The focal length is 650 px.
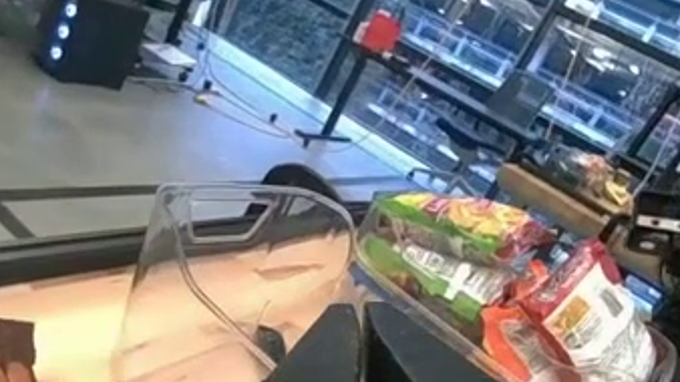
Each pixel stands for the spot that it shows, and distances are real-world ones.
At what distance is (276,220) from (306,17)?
4.277 m

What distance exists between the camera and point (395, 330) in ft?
0.301

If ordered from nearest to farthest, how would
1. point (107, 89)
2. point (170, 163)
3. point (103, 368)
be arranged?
point (103, 368)
point (170, 163)
point (107, 89)

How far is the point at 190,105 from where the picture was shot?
4.036 metres

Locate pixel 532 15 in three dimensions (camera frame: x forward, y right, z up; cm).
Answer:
(413.6, 118.3, 108.5)

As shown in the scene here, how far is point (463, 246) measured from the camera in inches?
20.52

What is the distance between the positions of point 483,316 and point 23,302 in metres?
0.323

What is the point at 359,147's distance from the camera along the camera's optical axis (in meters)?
4.524

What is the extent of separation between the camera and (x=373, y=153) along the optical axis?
177.70 inches

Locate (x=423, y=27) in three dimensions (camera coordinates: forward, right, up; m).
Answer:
(4.319, 0.538, 1.062)

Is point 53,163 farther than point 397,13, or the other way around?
point 397,13

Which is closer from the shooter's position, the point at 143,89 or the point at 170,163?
the point at 170,163

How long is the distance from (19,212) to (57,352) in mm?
2027

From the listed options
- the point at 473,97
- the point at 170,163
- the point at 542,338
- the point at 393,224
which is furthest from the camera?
the point at 473,97

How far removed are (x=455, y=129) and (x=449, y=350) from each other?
430.3 centimetres

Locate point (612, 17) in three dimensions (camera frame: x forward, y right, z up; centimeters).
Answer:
(401.5, 162.6, 103.7)

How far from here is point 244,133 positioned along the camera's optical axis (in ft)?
13.220

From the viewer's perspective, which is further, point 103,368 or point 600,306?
point 600,306

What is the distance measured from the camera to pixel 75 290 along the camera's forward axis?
0.401 metres

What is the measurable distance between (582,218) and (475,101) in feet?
7.771

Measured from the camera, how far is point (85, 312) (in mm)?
387

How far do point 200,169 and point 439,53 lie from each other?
1.873 metres

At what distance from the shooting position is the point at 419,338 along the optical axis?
89 millimetres
